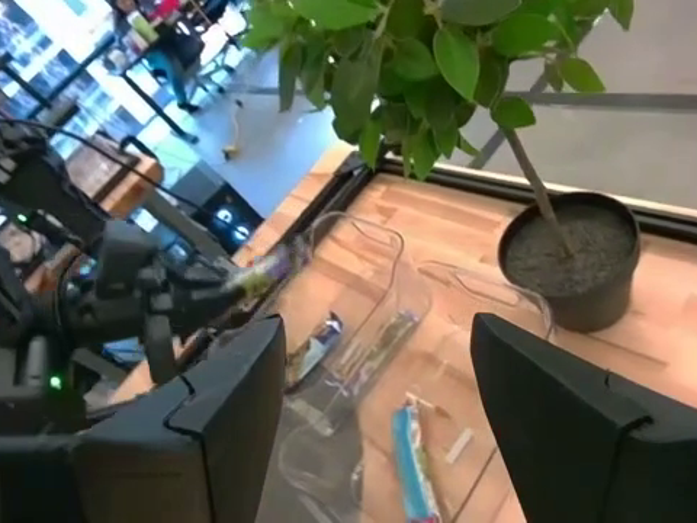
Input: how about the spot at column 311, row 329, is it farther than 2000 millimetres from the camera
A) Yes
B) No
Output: B)
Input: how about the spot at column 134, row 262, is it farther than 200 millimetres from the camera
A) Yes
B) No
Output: A)
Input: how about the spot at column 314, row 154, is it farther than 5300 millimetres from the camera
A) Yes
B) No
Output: B)
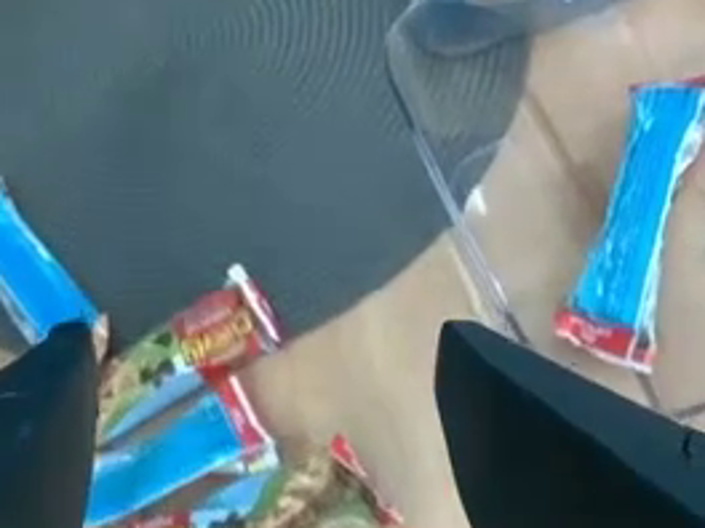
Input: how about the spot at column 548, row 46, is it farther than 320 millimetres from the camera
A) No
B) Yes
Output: B)
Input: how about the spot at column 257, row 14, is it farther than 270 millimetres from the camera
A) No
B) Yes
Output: B)
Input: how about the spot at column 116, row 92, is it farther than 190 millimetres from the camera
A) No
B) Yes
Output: B)
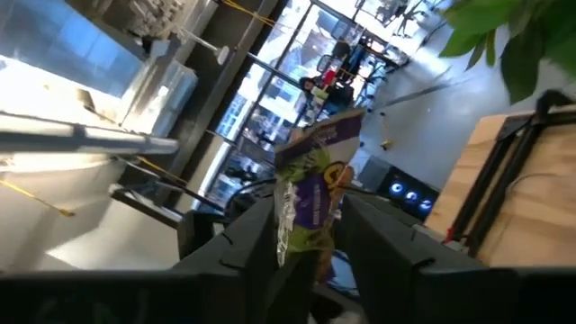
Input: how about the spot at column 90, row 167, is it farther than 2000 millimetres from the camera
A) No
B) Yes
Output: B)
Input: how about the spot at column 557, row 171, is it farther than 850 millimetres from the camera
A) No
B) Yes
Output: A)
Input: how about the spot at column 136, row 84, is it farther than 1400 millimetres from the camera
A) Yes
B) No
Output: A)
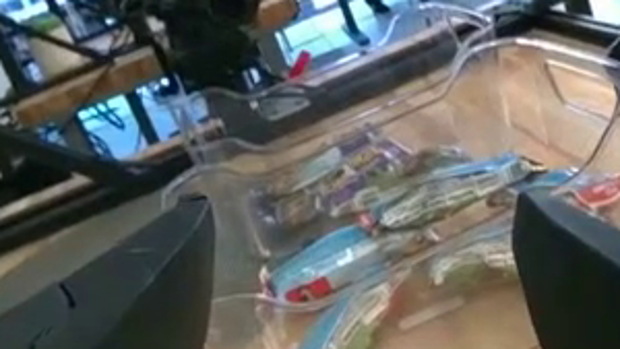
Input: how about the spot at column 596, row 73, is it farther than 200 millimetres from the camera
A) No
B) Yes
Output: B)
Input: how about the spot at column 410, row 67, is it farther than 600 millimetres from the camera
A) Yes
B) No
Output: A)
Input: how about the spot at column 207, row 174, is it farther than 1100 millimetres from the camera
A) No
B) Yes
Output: A)
